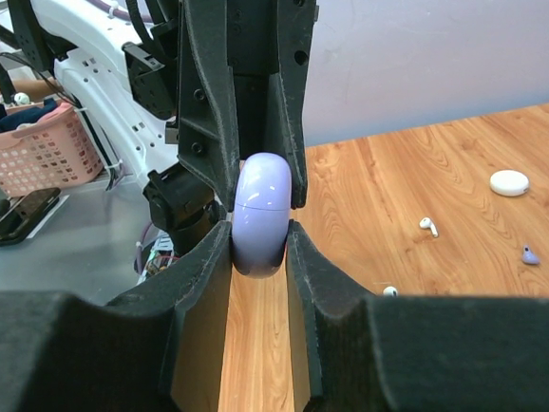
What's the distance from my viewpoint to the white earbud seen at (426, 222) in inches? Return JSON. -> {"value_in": 20.0}
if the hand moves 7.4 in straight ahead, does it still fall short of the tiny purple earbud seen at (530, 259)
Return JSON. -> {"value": false}
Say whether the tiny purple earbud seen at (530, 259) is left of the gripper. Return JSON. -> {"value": false}
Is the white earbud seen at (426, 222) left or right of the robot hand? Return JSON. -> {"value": "right"}
